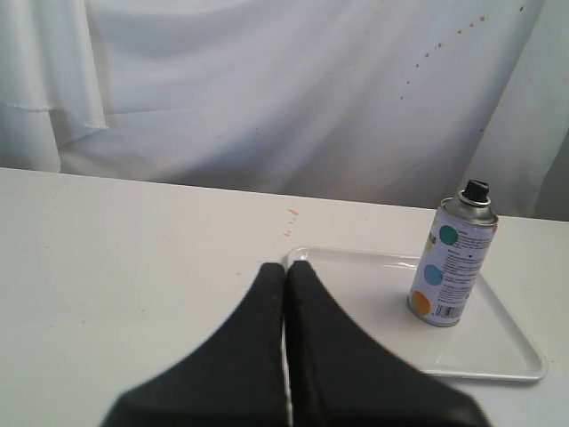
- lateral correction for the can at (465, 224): right
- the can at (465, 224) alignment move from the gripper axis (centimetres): 18.8 to the right, then 11.8 down
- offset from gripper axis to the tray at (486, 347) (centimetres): 22.2 to the right, then 25.6 down
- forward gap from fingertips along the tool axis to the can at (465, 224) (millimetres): 316
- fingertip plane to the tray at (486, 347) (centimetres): 29.5
